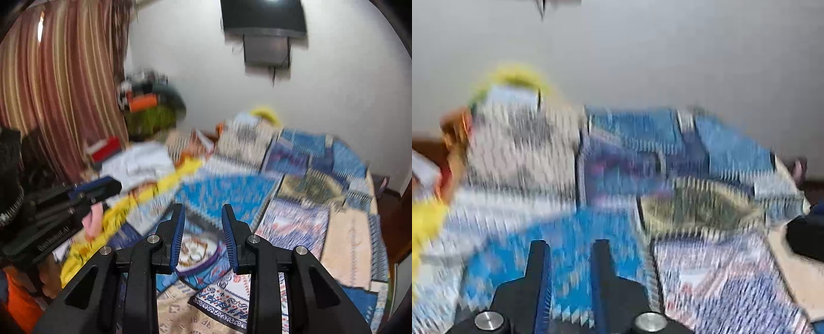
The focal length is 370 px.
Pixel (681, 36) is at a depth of 1.6 metres.
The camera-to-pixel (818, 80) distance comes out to 1.8 metres.
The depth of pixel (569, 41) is 1.5 metres.
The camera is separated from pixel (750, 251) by 0.5 metres.
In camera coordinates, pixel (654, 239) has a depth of 0.5 metres.
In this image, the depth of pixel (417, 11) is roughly 1.3 metres.
